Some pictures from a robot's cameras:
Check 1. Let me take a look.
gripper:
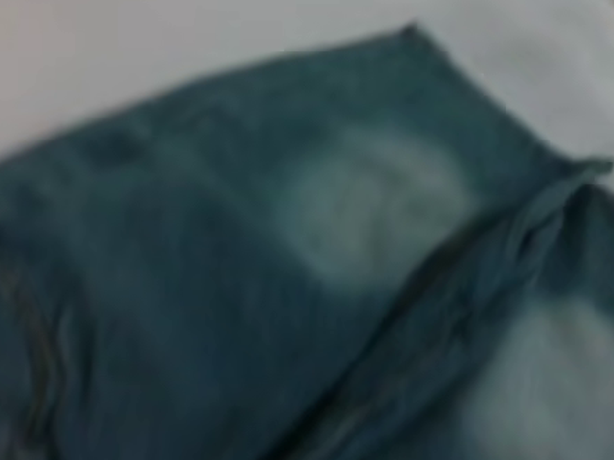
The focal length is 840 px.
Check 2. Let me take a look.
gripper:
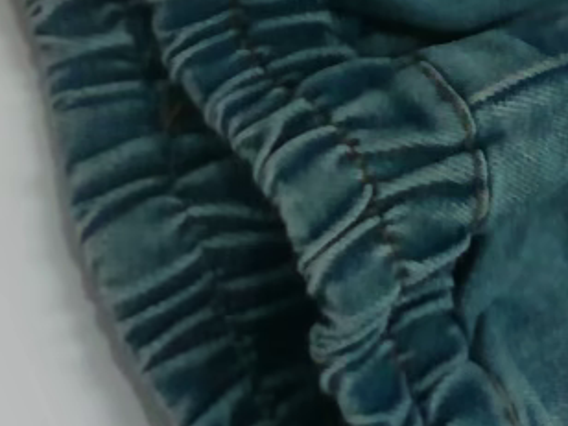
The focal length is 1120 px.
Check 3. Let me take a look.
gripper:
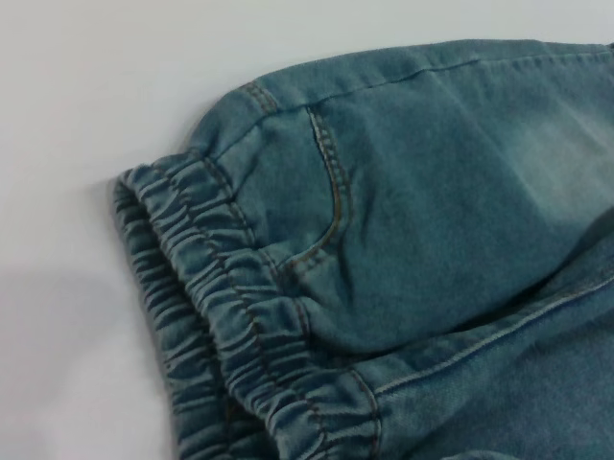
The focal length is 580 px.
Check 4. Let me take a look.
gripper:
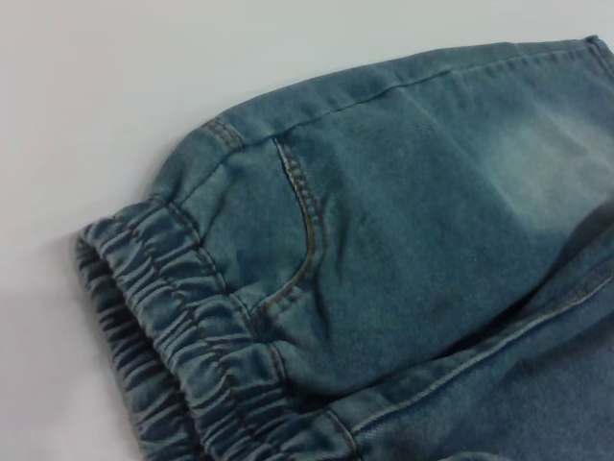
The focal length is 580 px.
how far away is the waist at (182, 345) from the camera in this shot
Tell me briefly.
Approximately 0.258 m.
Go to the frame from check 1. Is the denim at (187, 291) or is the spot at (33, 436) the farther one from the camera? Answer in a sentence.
The more distant is the denim at (187, 291).
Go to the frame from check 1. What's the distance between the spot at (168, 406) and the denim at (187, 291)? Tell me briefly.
Roughly 0.062 m.
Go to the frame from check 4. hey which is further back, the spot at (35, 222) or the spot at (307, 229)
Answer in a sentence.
The spot at (307, 229) is further.
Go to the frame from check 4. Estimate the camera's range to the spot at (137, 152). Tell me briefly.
0.312 m.
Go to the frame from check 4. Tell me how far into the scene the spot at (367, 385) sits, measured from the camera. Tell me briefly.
Approximately 0.287 m.
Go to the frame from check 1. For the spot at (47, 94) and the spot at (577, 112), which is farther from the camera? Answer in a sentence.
My answer is the spot at (577, 112).
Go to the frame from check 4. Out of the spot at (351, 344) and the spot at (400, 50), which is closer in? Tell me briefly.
The spot at (351, 344), I think.
